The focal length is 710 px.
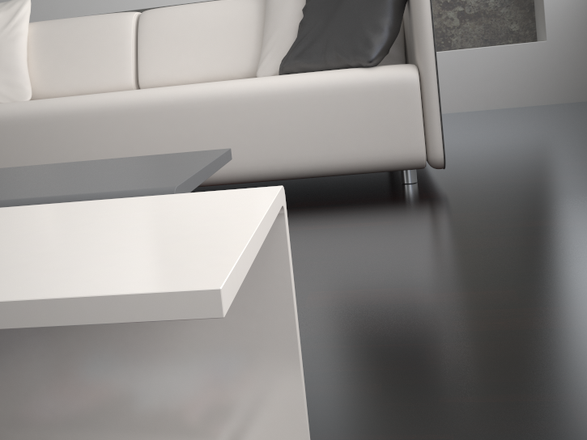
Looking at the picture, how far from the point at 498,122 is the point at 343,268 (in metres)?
2.50

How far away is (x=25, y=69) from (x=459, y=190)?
1.75m

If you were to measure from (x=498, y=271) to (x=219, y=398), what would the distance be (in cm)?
81

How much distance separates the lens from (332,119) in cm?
216

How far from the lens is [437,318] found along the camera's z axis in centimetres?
117

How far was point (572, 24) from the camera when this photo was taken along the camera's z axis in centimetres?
423

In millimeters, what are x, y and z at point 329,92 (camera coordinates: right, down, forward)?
(109, -386, 2147)

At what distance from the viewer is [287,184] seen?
2505 millimetres

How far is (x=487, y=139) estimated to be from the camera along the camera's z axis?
3.12m

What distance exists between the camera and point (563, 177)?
7.07 ft

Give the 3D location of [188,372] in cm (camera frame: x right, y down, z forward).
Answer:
(-10, 14, 69)

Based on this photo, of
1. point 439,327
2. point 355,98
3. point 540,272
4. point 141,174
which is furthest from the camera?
point 355,98

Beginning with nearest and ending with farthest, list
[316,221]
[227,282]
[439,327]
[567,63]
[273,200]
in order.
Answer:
[227,282] < [273,200] < [439,327] < [316,221] < [567,63]

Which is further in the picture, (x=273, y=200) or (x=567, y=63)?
(x=567, y=63)

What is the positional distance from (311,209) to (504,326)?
100cm

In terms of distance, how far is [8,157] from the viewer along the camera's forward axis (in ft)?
7.50

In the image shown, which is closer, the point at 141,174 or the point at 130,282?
the point at 130,282

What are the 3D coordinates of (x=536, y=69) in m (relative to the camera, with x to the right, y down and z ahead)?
(1.47, -0.91, 4.31)

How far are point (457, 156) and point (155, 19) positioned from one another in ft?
4.29

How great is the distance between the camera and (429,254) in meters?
1.51

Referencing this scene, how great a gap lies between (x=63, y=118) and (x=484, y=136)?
1.88m

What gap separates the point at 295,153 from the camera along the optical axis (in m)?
2.20

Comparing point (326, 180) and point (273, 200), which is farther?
point (326, 180)
